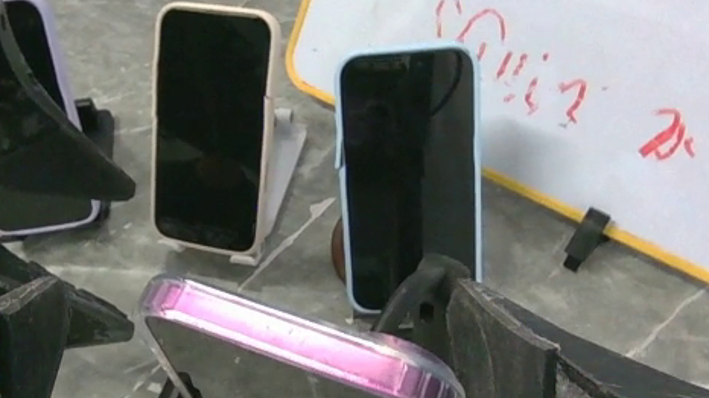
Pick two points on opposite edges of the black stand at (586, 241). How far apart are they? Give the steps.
Real size ≈ 4.1 cm
Edges: (568, 269), (606, 212)
Apparent size = √((606 − 568)² + (269 − 212)²) = 69 px
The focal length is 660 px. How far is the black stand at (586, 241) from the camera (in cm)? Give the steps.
Distance from the camera = focal length × real size / apparent size = 660 × 4.1 / 69 = 39.2 cm
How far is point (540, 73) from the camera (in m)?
0.405
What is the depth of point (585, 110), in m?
0.393
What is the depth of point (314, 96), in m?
0.531
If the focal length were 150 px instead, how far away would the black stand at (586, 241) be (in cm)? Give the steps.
Distance from the camera = focal length × real size / apparent size = 150 × 4.1 / 69 = 8.9 cm
